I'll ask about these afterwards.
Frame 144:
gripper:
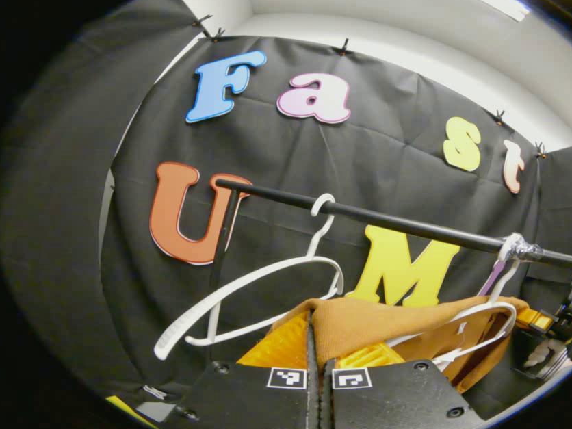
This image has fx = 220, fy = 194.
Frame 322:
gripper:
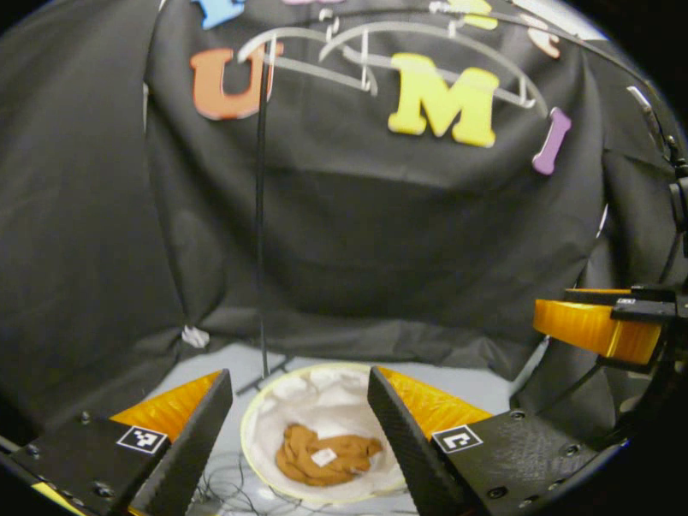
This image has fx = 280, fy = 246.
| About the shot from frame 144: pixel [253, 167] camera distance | 0.57 m |
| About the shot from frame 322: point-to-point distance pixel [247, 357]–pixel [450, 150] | 1.27 m |
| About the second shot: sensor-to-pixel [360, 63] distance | 0.58 m |
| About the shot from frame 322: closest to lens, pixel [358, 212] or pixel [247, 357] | Pixel [358, 212] |
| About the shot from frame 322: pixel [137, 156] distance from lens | 0.63 m |
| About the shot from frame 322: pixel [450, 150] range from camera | 0.71 m |
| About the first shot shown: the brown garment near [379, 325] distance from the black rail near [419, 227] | 0.13 m |
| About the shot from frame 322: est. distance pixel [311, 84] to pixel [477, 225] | 0.72 m |
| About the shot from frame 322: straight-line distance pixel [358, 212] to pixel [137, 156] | 0.75 m |
